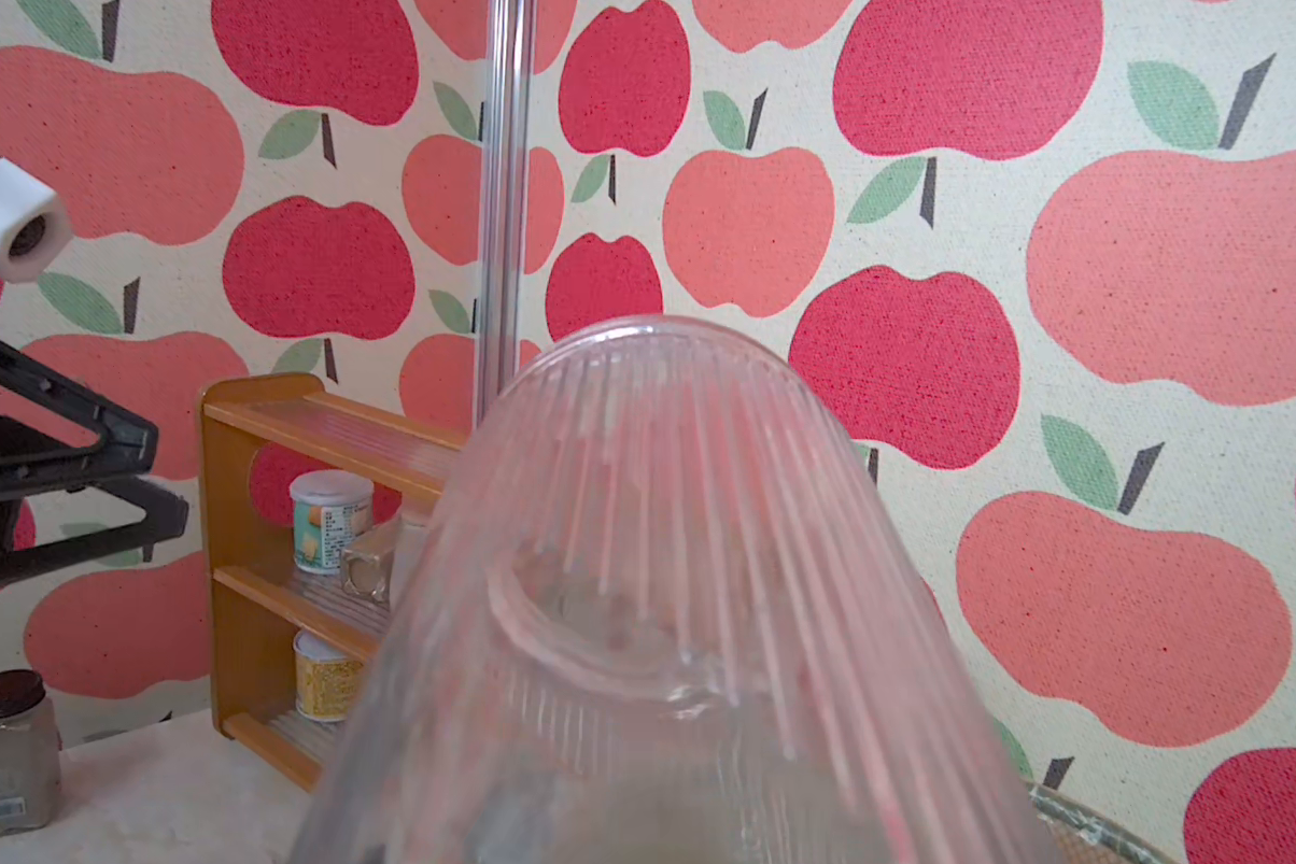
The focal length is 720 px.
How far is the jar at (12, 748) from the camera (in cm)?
50.4
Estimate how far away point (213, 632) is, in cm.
62.9
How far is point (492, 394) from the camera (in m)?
0.901
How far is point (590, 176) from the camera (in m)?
0.777
